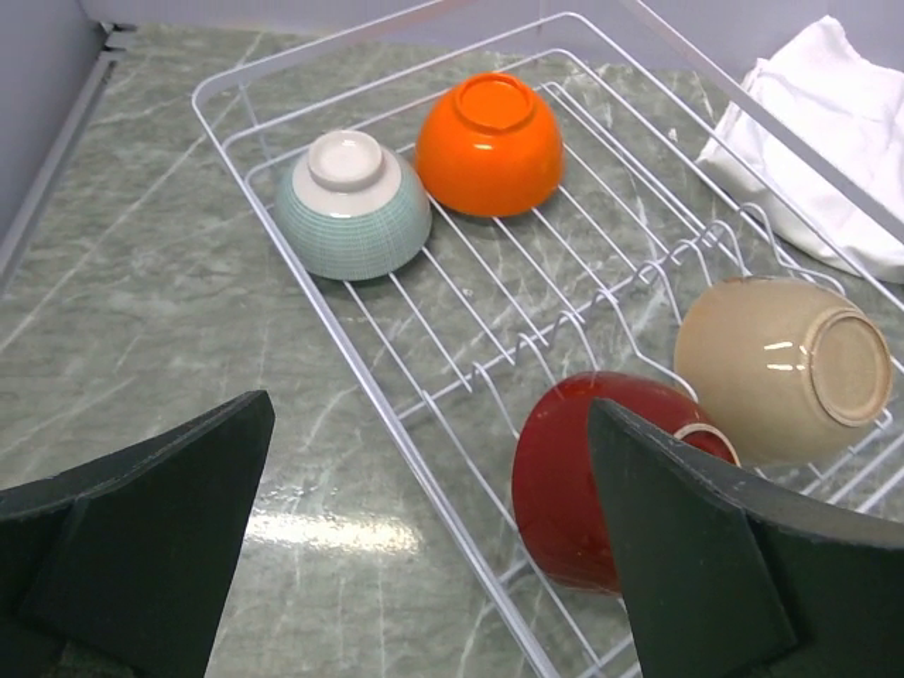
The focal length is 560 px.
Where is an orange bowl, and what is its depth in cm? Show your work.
Location: (488, 151)
Edges: (439, 99), (541, 201)
Size in pixels = sqrt((541 - 439)**2 + (201 - 99)**2) = 144 px
Actual size ~ 10.3 cm
Depth = focal length * actual size / size in pixels = 560 * 10.3 / 144 = 40.1 cm
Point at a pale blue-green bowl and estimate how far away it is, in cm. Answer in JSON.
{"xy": [336, 246], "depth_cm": 35.5}
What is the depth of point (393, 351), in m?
0.379
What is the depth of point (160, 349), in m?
0.371
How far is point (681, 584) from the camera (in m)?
0.088
